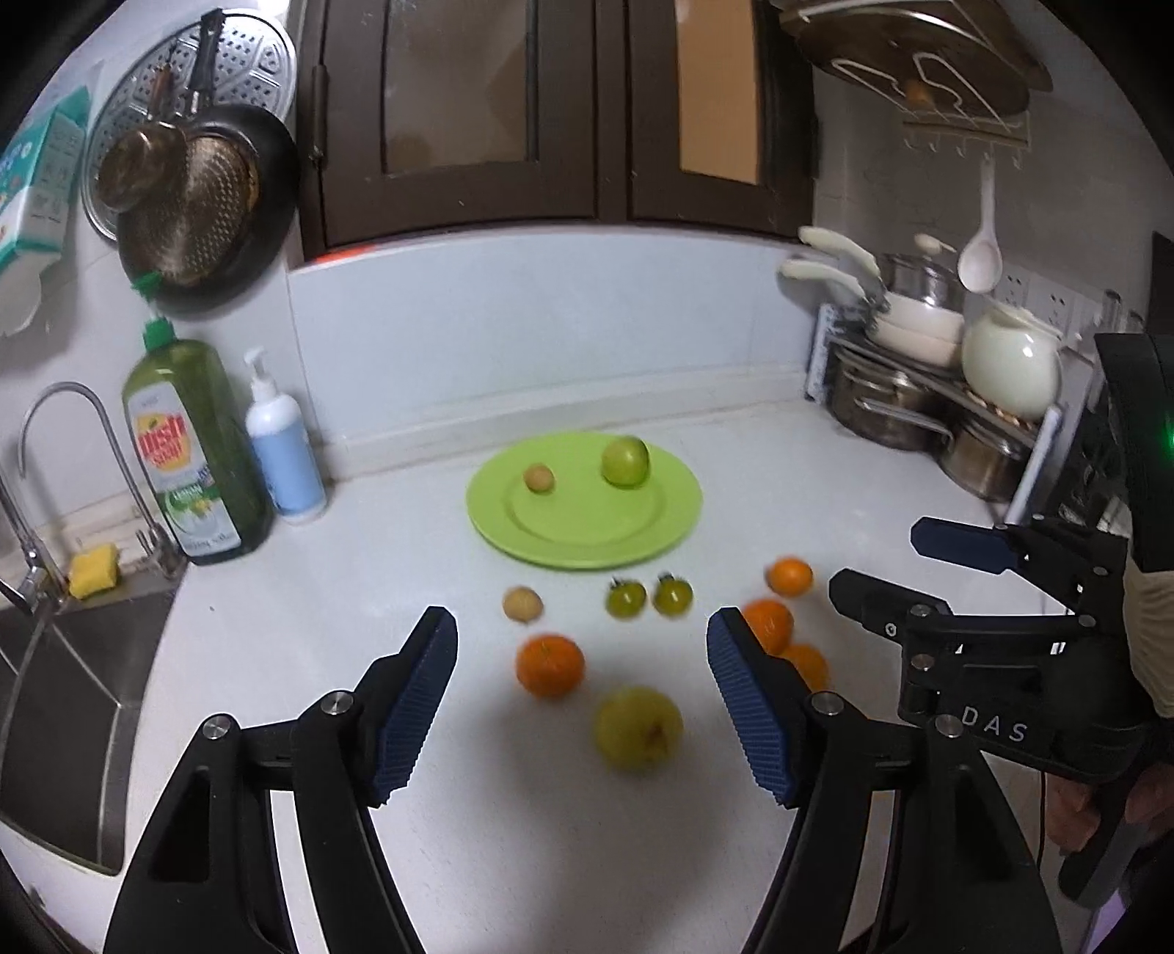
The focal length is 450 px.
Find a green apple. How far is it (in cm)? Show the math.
Pixel: (626, 461)
Opposite edges: (625, 436), (625, 489)
Span in pixels = 489 - 436 = 53 px
True span ≈ 5.2 cm
Depth = focal length * true span / span in pixels = 450 * 5.2 / 53 = 44.2 cm
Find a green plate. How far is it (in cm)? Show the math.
Pixel: (514, 528)
Opposite edges: (465, 501), (703, 501)
Span in pixels = 703 - 465 = 238 px
True span ≈ 22.0 cm
Depth = focal length * true span / span in pixels = 450 * 22.0 / 238 = 41.6 cm
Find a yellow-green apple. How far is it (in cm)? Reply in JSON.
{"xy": [637, 727], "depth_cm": 20.4}
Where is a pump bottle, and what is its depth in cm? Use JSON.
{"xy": [285, 455], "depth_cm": 36.5}
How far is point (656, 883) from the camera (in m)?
0.165
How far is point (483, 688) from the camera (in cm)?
27.0
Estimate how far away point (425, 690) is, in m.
0.089
